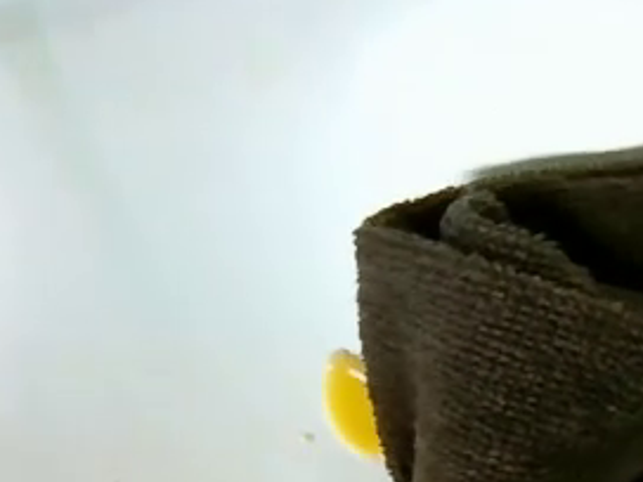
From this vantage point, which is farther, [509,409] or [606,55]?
[606,55]

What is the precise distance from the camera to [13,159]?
215 mm

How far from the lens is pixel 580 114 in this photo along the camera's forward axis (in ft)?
0.501

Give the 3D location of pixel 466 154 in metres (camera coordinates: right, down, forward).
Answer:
(0.028, -0.017, 0.164)

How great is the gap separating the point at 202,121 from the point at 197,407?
0.225 ft

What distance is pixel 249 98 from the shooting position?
7.16 inches

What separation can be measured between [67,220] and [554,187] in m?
0.137

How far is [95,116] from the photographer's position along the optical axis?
0.200 m

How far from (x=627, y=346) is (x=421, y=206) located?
37mm

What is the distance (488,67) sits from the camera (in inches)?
6.25

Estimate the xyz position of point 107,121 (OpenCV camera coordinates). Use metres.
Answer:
(-0.051, -0.028, 0.199)

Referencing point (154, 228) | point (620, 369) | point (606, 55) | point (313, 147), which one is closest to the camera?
point (620, 369)

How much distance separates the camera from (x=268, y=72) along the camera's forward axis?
0.587 ft

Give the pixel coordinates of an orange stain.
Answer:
(348, 405)

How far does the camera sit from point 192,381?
0.672 ft

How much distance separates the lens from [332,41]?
0.171 m

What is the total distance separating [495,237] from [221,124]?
0.092m

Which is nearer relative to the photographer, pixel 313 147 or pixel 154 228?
pixel 313 147
